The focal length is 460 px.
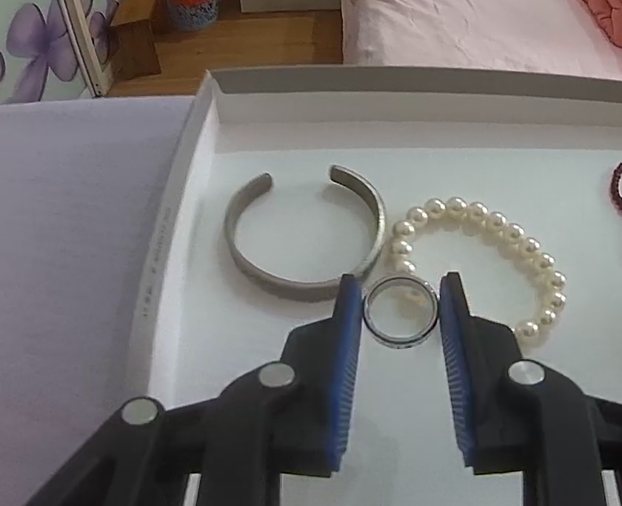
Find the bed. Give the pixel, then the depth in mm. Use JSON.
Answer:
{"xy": [477, 6], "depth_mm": 868}

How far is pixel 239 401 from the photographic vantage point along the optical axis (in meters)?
0.08

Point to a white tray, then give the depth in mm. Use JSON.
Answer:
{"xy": [180, 212], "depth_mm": 178}

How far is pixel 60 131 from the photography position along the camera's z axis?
0.797ft

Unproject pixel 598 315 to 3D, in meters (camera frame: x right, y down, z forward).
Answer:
(0.117, 0.031, 0.161)

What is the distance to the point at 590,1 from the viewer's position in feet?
2.87

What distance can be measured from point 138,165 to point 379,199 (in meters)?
0.13

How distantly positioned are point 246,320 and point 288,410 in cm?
9.6

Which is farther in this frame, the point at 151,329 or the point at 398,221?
the point at 398,221

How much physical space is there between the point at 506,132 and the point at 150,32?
1479 millimetres

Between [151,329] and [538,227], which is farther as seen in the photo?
[538,227]

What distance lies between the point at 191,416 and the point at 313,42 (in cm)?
164.2

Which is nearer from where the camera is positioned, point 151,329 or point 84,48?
point 151,329

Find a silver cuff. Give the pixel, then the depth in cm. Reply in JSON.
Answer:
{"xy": [302, 234], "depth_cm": 19.3}

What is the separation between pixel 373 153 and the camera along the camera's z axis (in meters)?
0.22

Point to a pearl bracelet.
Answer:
(484,256)

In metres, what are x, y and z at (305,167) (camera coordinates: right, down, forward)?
(-0.003, -0.040, 0.213)

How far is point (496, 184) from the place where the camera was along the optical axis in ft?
0.66

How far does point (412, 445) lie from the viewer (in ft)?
0.47

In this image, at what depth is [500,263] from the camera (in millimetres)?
179

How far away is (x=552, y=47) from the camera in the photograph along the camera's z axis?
2.556 ft

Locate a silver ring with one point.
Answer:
(400,313)
